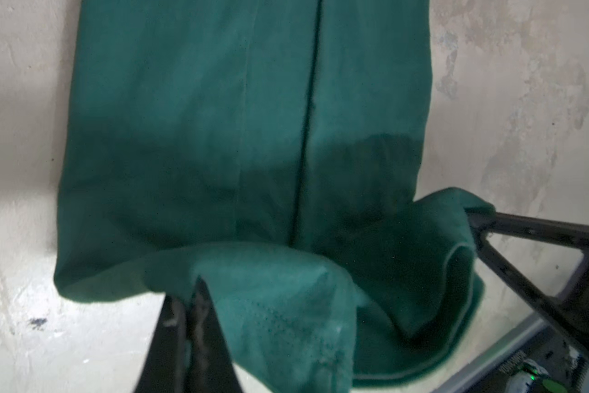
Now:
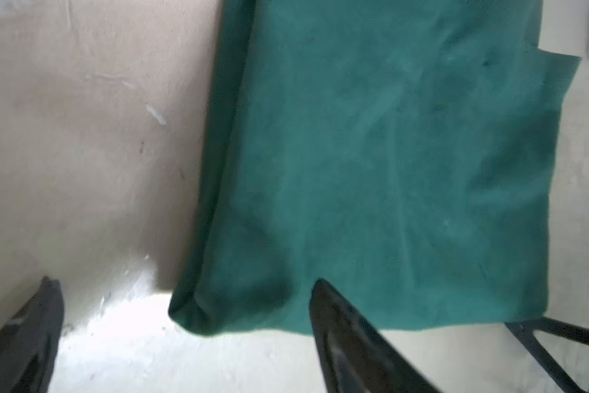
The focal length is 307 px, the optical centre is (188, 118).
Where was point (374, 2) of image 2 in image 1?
out of view
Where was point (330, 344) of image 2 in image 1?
on the gripper
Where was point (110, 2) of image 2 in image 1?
out of view
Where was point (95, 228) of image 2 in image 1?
out of view
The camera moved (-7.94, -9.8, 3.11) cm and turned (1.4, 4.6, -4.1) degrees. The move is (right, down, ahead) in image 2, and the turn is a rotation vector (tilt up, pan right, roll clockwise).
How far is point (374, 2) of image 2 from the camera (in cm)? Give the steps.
Match in image 1: out of view, so can't triangulate
Depth ~ 13.4 cm
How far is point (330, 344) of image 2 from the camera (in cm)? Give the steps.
Match in image 1: it moves with the camera, so can't triangulate
Depth ~ 8.3 cm
